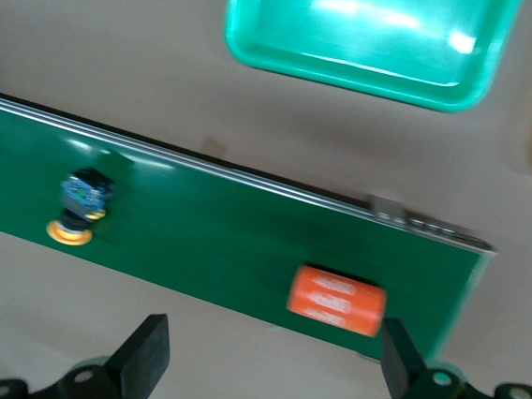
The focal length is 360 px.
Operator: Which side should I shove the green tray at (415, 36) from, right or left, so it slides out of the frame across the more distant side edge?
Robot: right
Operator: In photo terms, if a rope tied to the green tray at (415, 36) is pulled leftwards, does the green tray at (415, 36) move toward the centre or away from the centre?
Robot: toward the centre
